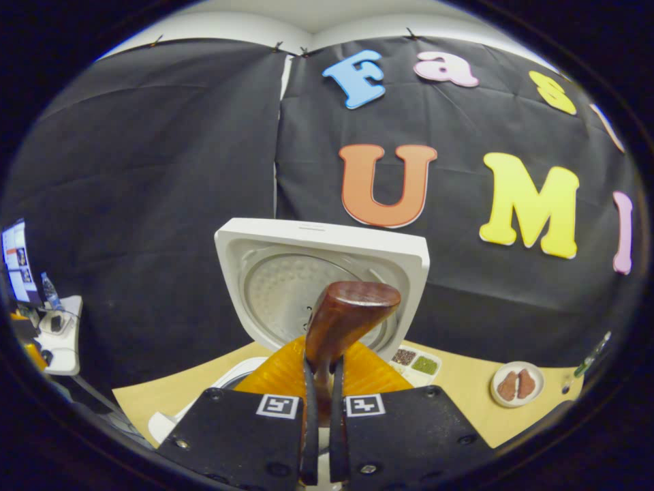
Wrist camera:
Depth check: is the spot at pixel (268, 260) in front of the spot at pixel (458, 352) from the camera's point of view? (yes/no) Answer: yes
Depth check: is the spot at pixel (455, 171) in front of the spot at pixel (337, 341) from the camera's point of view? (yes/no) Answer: no
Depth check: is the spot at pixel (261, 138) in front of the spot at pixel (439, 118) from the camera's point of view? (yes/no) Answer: no
